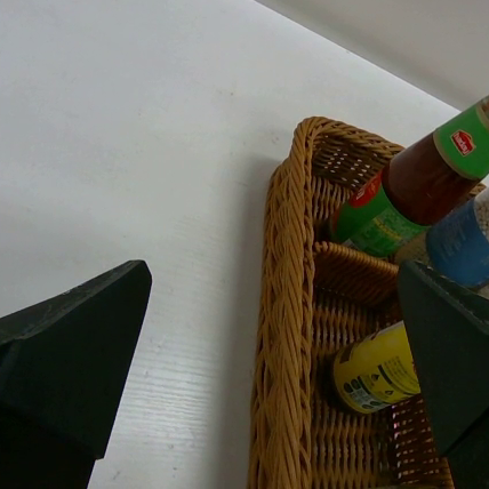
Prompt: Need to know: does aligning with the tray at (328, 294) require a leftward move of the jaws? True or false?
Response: False.

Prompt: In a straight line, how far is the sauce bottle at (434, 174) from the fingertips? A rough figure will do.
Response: 16 centimetres.

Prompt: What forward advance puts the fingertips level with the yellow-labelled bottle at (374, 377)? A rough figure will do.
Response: 1 centimetre.

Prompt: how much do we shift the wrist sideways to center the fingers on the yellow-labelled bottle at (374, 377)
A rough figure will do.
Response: 6 centimetres right.

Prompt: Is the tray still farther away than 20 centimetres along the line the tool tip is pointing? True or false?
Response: False.

